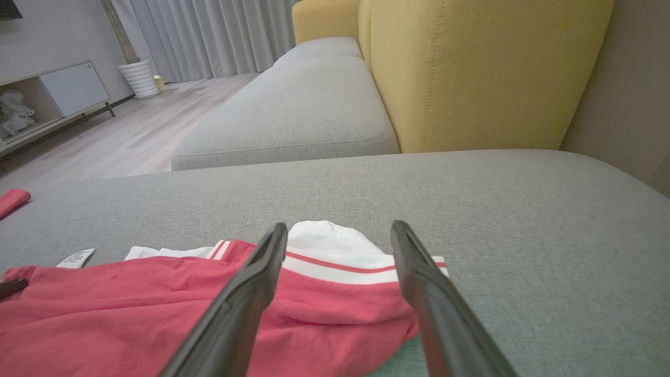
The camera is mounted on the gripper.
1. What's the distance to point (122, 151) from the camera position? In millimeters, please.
1627 mm.
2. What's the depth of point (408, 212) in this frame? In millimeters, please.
280 mm from the camera.
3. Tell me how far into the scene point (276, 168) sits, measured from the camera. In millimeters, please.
Close to 411 mm.
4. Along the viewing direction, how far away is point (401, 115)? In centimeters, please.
Approximately 59.2 cm.
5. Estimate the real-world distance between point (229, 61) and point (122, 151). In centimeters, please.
Straight line: 239.4 cm.
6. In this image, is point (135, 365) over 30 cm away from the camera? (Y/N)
N.
